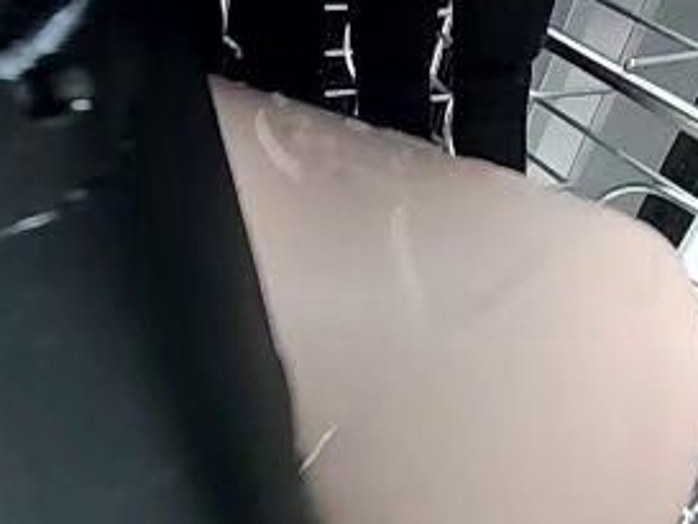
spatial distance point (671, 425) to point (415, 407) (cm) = 4
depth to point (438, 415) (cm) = 10
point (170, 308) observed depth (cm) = 6
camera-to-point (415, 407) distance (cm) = 10
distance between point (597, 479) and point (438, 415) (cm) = 3
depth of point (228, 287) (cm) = 7
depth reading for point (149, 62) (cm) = 6
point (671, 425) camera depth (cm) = 12
